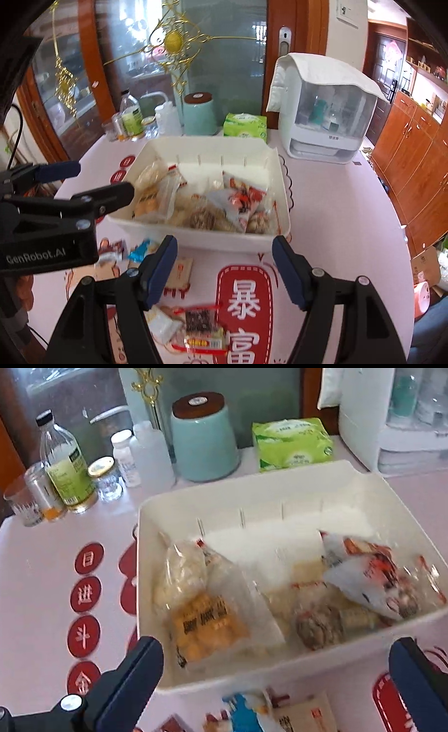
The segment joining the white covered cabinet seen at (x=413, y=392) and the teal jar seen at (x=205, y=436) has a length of 33.2 cm.
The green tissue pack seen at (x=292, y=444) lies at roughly 46.3 cm from the camera.
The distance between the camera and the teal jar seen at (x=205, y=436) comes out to 44.9 cm.
